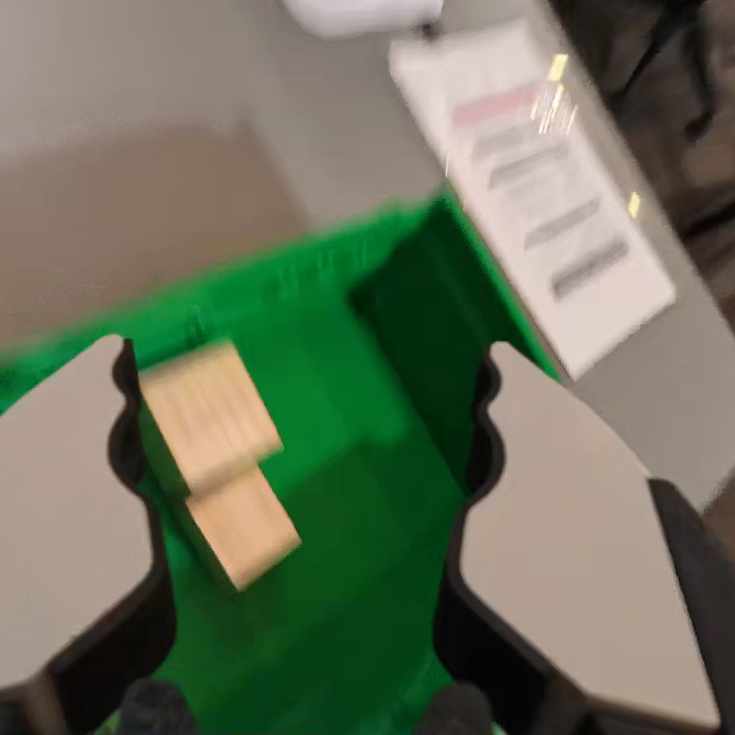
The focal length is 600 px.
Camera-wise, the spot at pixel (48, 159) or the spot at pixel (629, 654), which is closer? Looks like the spot at pixel (629, 654).
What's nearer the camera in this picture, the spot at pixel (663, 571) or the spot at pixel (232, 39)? I'd say the spot at pixel (663, 571).
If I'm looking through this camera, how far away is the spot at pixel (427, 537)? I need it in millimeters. Somewhere near 371 mm.
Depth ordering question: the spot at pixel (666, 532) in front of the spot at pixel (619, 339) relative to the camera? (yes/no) Yes.
